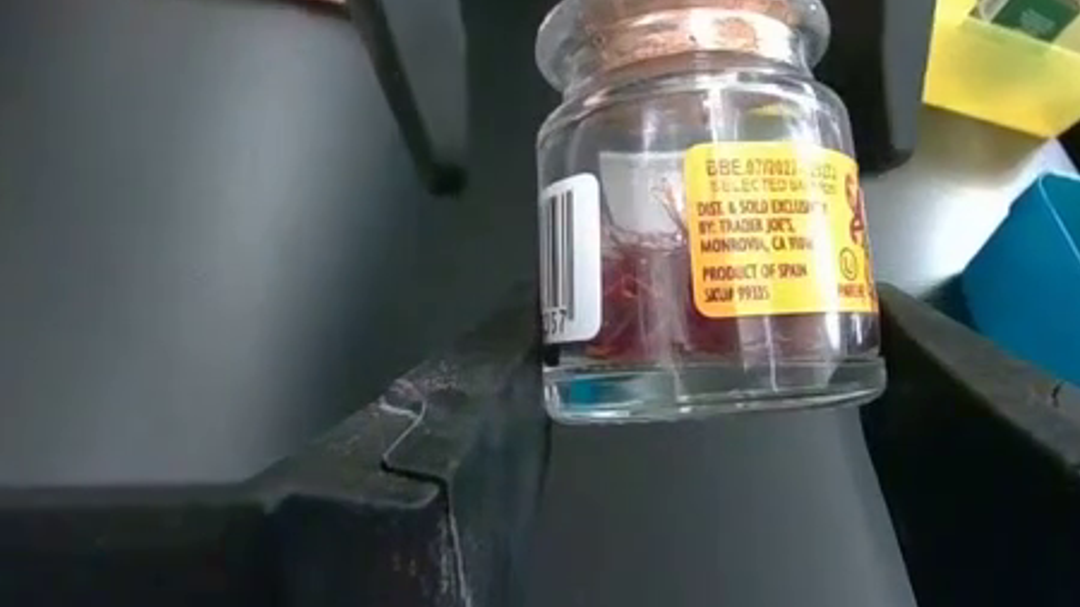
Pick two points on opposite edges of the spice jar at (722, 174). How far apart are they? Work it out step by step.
Real span ≈ 3.6 cm
Opposite edges: (541, 192), (854, 162)
Apparent span = √((854 − 541)² + (192 − 162)²) = 314 px
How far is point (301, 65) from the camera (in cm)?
31.3
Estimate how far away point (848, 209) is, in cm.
8.8
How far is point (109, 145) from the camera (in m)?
0.258
